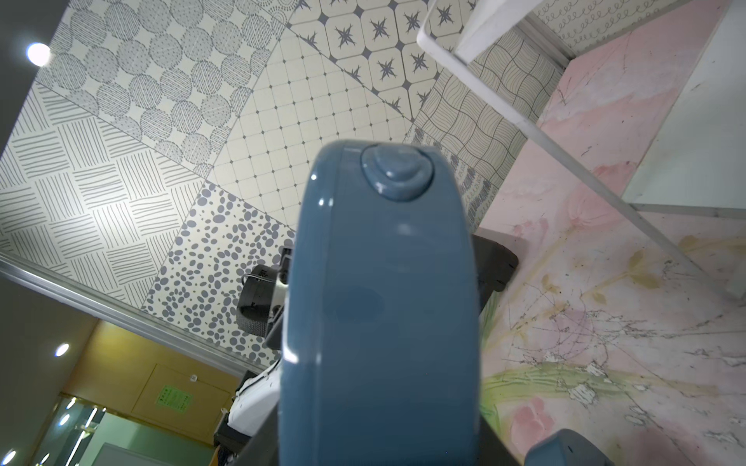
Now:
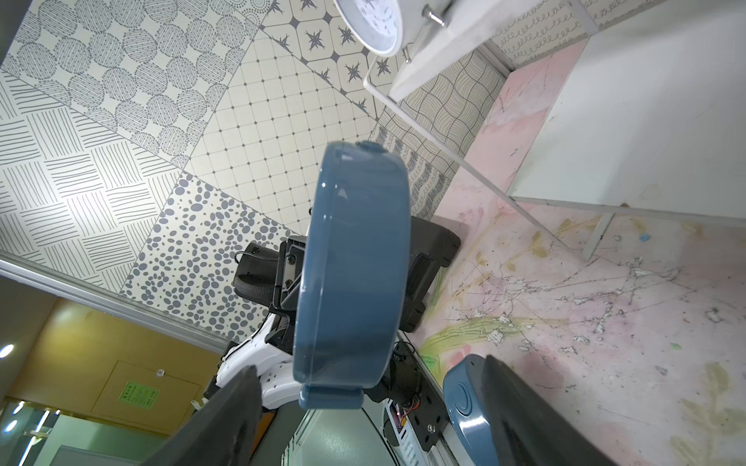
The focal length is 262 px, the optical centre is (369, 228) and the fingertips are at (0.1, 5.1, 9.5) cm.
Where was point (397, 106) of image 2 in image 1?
[467, 70]
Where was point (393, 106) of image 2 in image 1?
[462, 70]
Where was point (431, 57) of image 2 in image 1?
out of view
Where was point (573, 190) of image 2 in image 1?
out of view
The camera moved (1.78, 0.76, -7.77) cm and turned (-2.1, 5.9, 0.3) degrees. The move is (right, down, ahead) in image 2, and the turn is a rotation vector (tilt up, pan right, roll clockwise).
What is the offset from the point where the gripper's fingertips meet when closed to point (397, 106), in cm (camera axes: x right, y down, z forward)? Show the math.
Same point in image 1: (467, 70)
Lens distortion: small
Corrected for the turn = (467, 70) rotated by (2.1, -5.9, -0.3) degrees = (438, 62)
Parallax in y = 62 − 106 = -44 px
Pixels from centre = 62 − 228 = -166 px
Depth = (focal length × move down − pixels from centre × move ahead) ÷ parallax = (262 × 0.76 − (-166) × (-7.77)) ÷ (-44) = (199.12 − 1289.82) ÷ (-44) = -1090.7 ÷ (-44) = 24.8 cm
Right of the camera ≈ 2.6 cm
Down from the camera ≈ -10.7 cm
From the fingertips = (right, down, depth) − fingertips = (2.6, -10.7, 24.8) − (0.1, 5.1, 9.5) = (2.5, -15.8, 15.3) cm
Would the fingertips close on that exact spot? no
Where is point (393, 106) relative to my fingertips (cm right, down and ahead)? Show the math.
Same point in image 1: (462, 70)
Lens distortion: small
Corrected for the turn = (462, 70) rotated by (2.1, -5.9, -0.3) degrees = (433, 61)
Parallax in y = 61 − 106 = -45 px
Pixels from centre = 61 − 228 = -167 px
Depth = (focal length × move down − pixels from centre × move ahead) ÷ parallax = (262 × 0.76 − (-167) × (-7.77)) ÷ (-45) = (199.12 − 1297.59) ÷ (-45) = -1098.47 ÷ (-45) = 24.4 cm
Right of the camera ≈ 2.3 cm
Down from the camera ≈ -10.6 cm
From the fingertips = (right, down, depth) − fingertips = (2.3, -10.6, 24.4) − (0.1, 5.1, 9.5) = (2.2, -15.7, 14.9) cm
Would the fingertips close on that exact spot? no
